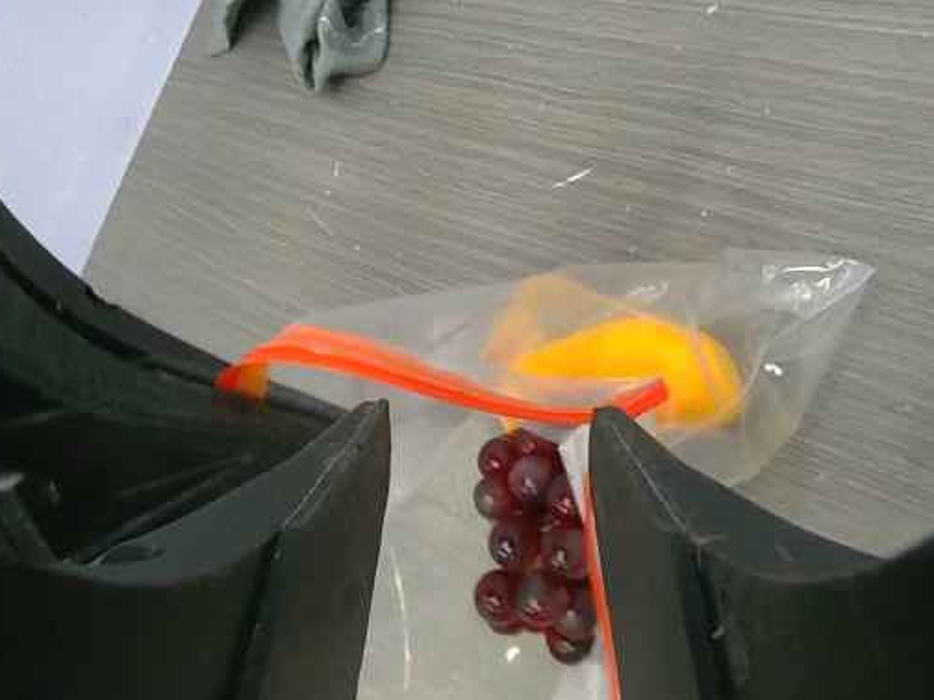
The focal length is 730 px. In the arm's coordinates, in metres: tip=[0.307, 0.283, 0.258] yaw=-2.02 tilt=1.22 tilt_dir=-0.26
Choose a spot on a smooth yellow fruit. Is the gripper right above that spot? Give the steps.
Smooth yellow fruit: at (629, 347)
Going straight down, the gripper lands at: (721, 497)
Gap right in the image ≈ -0.023 m
Gap up in the image ≈ 0.063 m
Image right, in the arm's axes = (cos(yaw), sin(yaw)) = (cos(-2.02), sin(-2.02)) = (-0.434, -0.901)
Image up, in the arm's axes = (-sin(yaw), cos(yaw)) = (0.901, -0.434)
Move = gap right × image right + gap up × image up = -0.023 × (-0.434, -0.901) + 0.063 × (0.901, -0.434) = (0.067, -0.007) m
Target = tip + move = (0.307, 0.283) + (0.067, -0.007) = (0.374, 0.276) m
Length of the move = √(0.067² + (-0.007)²) = 0.067 m
Lined up (within 0.02 m)? 0.067 ≥ 0.02, so no
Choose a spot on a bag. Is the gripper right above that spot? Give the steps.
Bag: at (490, 667)
Going straight down, the gripper lands at: (721, 497)
Gap right in the image ≈ -0.131 m
Gap up in the image ≈ -0.085 m
Image right, in the arm's axes = (cos(yaw), sin(yaw)) = (cos(-2.02), sin(-2.02)) = (-0.434, -0.901)
Image up, in the arm's axes = (-sin(yaw), cos(yaw)) = (0.901, -0.434)
Move = gap right × image right + gap up × image up = -0.131 × (-0.434, -0.901) + (-0.085) × (0.901, -0.434) = (-0.020, 0.155) m
Target = tip + move = (0.307, 0.283) + (-0.020, 0.155) = (0.287, 0.438) m
Length of the move = √((-0.020)² + 0.155²) = 0.156 m
Lined up (within 0.02 m)? 0.156 ≥ 0.02, so no
